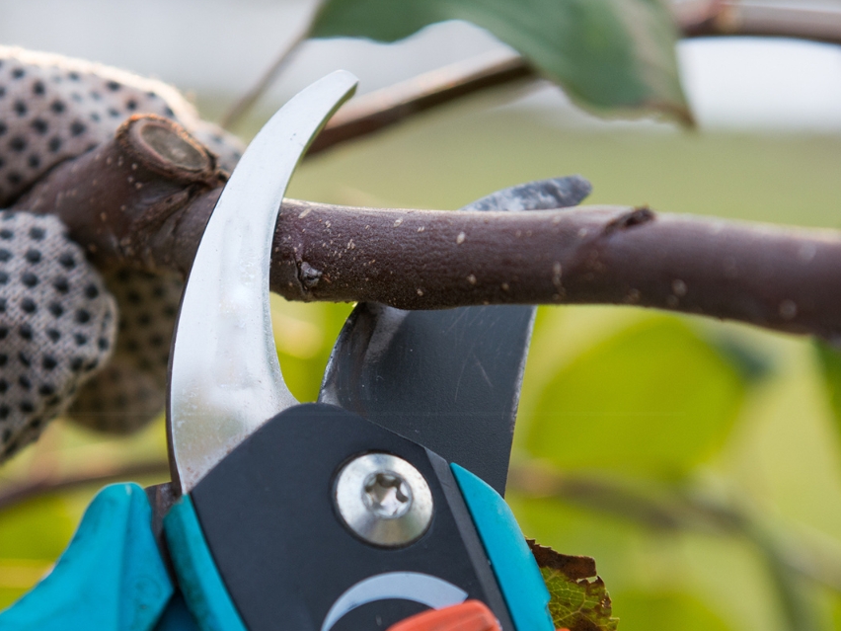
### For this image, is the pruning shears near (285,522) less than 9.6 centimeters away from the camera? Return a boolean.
false

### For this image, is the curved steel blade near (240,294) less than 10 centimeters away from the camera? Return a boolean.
false

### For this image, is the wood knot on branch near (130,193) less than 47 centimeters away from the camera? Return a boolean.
true

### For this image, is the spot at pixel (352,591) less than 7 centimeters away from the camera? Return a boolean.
false

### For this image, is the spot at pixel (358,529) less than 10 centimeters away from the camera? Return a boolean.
false

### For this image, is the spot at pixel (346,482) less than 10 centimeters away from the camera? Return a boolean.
false

